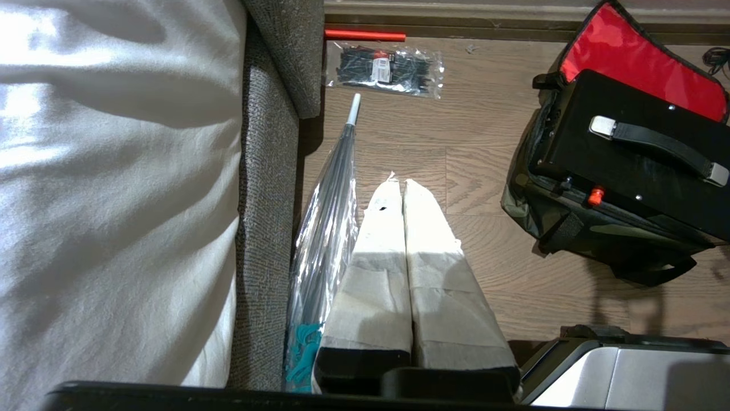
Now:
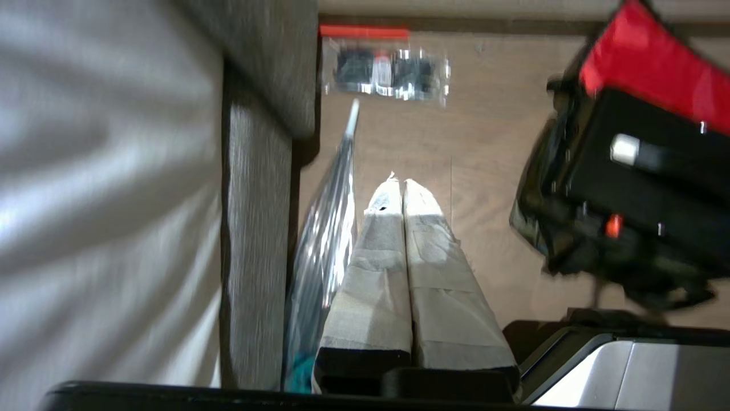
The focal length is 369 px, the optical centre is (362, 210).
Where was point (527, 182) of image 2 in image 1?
[516, 168]
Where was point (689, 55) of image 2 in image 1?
[661, 51]
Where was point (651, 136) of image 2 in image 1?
[627, 117]
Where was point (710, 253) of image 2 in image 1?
[685, 221]
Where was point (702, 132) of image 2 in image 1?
[673, 108]
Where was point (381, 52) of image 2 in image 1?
[380, 54]
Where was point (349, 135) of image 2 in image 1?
[350, 125]
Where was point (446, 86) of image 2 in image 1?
[440, 84]
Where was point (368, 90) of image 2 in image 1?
[369, 87]
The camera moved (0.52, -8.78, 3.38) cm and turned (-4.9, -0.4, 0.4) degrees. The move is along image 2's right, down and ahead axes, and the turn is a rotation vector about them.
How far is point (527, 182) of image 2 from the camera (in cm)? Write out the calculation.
Same point in image 1: (516, 168)
Lens distortion: small
Corrected for the turn = (516, 168) rotated by (4.9, 0.4, -0.4) degrees = (521, 134)
Disparity in y = 134 − 182 = -48 px
Pixels from centre = 134 − 210 = -76 px
Depth = (focal length × move down − pixels from centre × move ahead) / disparity = (369 × (-8.78) − (-76) × 3.38) / (-48) = (-3239.82 − (-256.88)) / (-48) = -2982.94 / (-48) = 62.1 cm
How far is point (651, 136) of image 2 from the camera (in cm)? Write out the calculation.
Same point in image 1: (627, 117)
Lens distortion: small
Corrected for the turn = (627, 117) rotated by (4.9, 0.4, -0.4) degrees = (637, 80)
Disparity in y = 80 − 136 = -56 px
Pixels from centre = 80 − 210 = -130 px
Depth = (focal length × move down − pixels from centre × move ahead) / disparity = (369 × (-8.78) − (-130) × 3.38) / (-56) = (-3239.82 − (-439.4)) / (-56) = -2800.42 / (-56) = 50.0 cm
